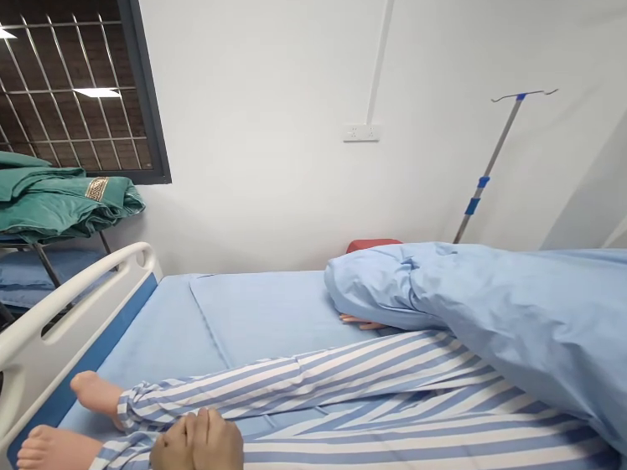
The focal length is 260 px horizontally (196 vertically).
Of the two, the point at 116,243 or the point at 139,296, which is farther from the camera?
the point at 116,243

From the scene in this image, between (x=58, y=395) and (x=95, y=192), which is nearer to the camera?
(x=58, y=395)

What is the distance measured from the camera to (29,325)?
1.078 ft

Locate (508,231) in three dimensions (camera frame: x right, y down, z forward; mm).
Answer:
(908, -6, 1559)

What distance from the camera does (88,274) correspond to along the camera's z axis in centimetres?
50.2

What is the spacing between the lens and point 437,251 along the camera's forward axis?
0.765m

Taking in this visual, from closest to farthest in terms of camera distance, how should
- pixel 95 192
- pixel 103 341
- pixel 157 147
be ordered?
pixel 103 341, pixel 95 192, pixel 157 147

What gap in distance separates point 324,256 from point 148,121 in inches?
51.75

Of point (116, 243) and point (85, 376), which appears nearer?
point (85, 376)

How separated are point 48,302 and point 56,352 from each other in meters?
0.133

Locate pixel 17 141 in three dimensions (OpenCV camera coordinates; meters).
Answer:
(-1.552, -0.668, 1.092)

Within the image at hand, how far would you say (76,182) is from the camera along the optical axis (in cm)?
89.8

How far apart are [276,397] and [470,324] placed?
0.408 meters

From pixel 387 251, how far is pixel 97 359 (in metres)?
0.870

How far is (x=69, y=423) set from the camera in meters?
0.372

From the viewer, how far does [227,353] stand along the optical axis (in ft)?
2.032

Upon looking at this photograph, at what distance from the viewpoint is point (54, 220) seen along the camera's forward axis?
2.349 feet

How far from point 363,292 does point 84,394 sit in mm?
667

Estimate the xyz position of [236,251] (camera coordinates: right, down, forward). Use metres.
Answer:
(-0.458, 0.133, 1.482)

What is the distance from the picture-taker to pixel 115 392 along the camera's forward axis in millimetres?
375

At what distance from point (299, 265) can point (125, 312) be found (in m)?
1.073

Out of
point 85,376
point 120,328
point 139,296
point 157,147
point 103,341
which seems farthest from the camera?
point 157,147

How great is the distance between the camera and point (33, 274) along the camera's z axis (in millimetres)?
974
